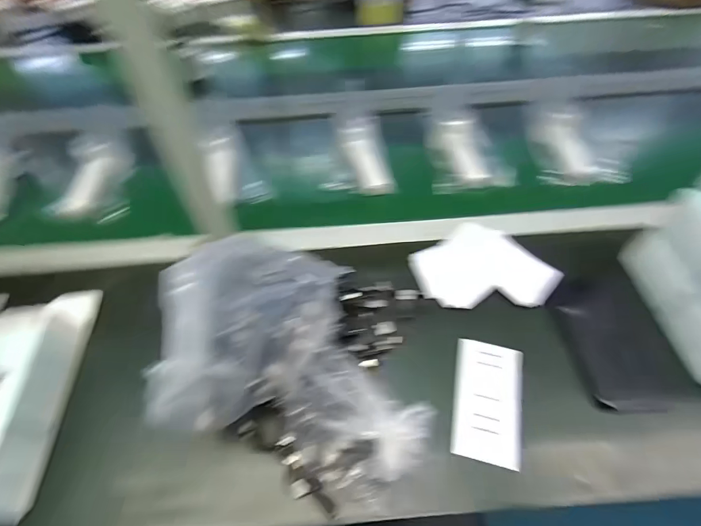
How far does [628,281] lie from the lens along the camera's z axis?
45.0 centimetres

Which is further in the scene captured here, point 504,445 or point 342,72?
point 342,72

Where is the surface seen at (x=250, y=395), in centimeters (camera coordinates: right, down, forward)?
(-9.0, 11.9, 33.3)

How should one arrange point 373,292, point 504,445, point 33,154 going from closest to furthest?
point 504,445 → point 373,292 → point 33,154

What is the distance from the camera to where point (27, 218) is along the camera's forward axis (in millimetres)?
611

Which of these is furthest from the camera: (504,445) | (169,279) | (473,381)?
(473,381)

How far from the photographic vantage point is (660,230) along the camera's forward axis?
0.42 metres

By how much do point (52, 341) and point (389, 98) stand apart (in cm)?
55.8

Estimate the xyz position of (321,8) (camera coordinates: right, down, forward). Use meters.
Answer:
(-0.094, -0.826, 1.188)

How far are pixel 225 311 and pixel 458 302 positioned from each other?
0.26 meters

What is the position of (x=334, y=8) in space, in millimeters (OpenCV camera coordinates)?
(-54, -838, 1207)

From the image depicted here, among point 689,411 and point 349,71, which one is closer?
point 689,411

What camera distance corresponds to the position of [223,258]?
1.158 feet

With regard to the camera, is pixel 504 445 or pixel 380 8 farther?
pixel 380 8

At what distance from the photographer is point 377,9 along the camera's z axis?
1.09 m

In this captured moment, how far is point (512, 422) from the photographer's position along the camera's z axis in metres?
0.37

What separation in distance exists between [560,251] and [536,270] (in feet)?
0.18

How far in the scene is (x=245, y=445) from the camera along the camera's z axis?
14.30 inches

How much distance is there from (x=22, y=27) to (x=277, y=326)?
62.79 inches

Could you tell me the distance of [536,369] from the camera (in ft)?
1.35

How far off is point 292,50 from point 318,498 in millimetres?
1172

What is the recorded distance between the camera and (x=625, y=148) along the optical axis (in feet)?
2.08

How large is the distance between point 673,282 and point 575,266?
96mm
